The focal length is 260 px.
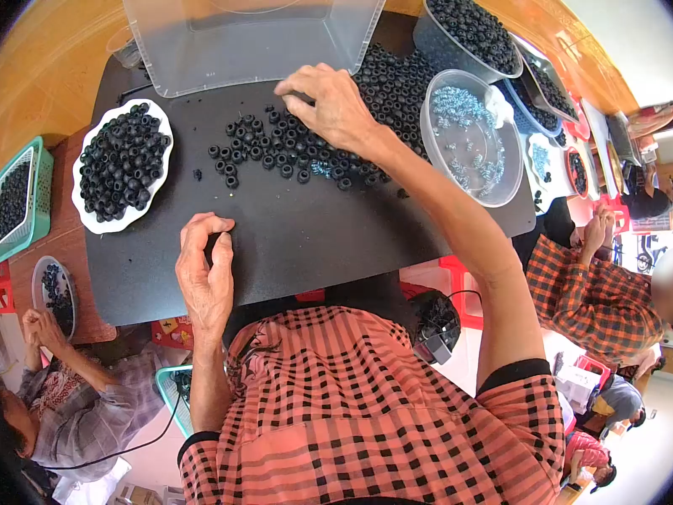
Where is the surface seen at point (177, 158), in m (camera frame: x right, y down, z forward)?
(-0.207, -0.120, 0.274)

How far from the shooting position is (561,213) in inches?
25.08

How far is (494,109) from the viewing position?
1.201ft

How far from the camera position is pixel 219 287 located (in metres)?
0.24

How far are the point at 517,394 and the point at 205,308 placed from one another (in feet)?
1.00

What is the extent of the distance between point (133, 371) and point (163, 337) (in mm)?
241

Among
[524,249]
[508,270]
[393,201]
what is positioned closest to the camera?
[508,270]

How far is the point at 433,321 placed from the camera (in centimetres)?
75.4

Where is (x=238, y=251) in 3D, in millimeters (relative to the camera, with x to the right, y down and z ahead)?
(-119, -1, 299)

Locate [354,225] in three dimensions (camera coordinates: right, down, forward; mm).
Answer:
(23, -34, 334)

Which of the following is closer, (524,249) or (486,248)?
(486,248)

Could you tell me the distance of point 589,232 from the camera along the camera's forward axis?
0.50 metres

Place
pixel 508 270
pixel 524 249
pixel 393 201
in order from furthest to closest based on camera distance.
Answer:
pixel 524 249
pixel 393 201
pixel 508 270

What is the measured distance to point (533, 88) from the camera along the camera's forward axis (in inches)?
14.19

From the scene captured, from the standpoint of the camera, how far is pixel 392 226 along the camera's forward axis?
0.35 meters

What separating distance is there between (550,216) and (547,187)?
15.1 cm

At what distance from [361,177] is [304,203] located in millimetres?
80

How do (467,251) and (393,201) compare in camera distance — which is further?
(393,201)

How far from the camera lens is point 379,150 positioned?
9.76 inches

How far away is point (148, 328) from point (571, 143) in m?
1.76

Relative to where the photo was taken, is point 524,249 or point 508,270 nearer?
point 508,270

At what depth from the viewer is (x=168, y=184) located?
0.27m

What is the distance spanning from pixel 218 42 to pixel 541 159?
0.84 meters
